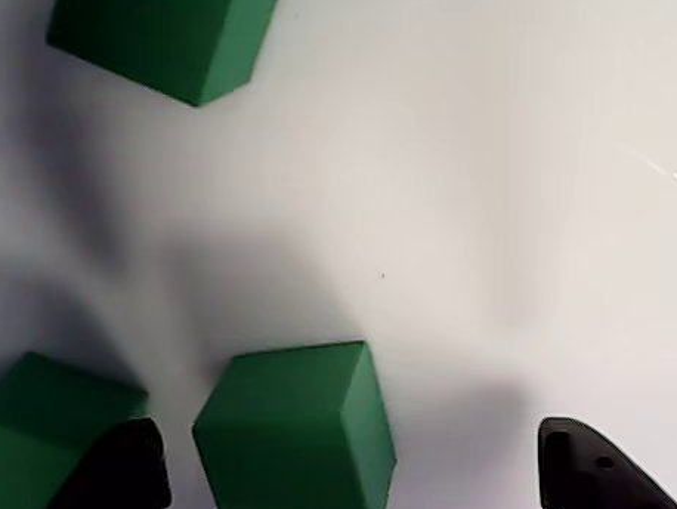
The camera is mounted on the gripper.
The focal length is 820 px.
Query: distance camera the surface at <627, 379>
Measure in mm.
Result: 110
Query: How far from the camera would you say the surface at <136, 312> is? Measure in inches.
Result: 4.7
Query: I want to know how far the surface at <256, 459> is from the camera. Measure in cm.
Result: 10.3
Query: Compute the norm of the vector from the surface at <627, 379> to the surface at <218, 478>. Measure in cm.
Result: 5.9
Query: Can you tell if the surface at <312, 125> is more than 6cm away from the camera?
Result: Yes
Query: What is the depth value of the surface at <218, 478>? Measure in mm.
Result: 105
